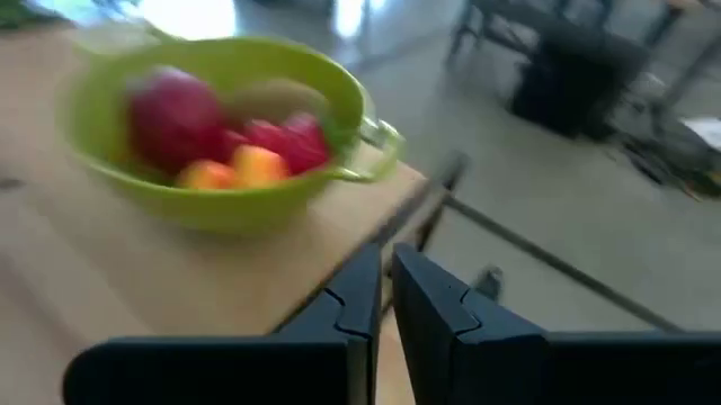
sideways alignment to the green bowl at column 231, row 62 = Left 0.097 m
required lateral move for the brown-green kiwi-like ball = Left
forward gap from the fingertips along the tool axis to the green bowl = 0.172 m
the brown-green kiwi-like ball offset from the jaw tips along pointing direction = 0.170 m
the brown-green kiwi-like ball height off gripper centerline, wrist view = Up 0.031 m
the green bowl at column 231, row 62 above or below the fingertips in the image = Above
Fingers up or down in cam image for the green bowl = Up
